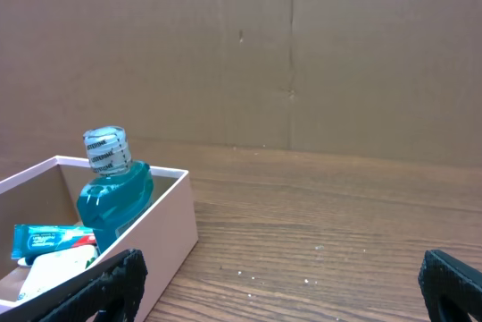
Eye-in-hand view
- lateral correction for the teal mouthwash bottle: left by 13.8 centimeters
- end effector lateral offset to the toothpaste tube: left by 25.8 centimeters
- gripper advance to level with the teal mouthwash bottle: 13.4 centimeters
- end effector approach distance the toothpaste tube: 16.9 centimeters
